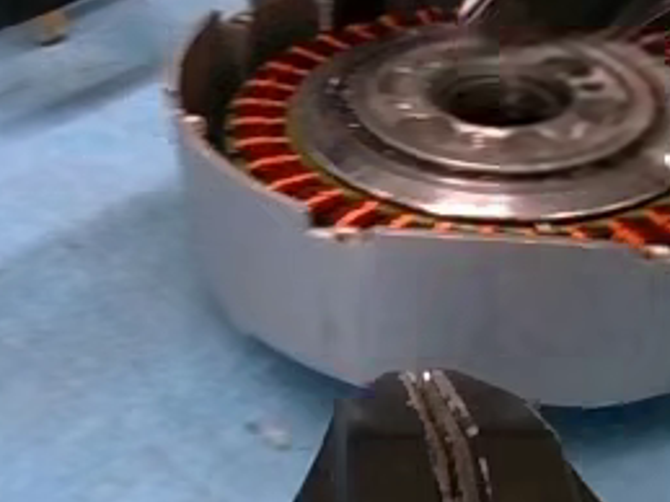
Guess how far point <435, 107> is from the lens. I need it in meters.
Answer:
About 0.147 meters
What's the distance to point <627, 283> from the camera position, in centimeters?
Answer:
About 11.5 centimeters
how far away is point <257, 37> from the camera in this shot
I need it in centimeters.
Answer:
About 17.0 centimeters
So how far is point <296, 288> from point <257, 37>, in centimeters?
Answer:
About 6.0 centimeters
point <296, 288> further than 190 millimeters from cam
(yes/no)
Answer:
No
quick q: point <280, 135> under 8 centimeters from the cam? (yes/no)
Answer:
No
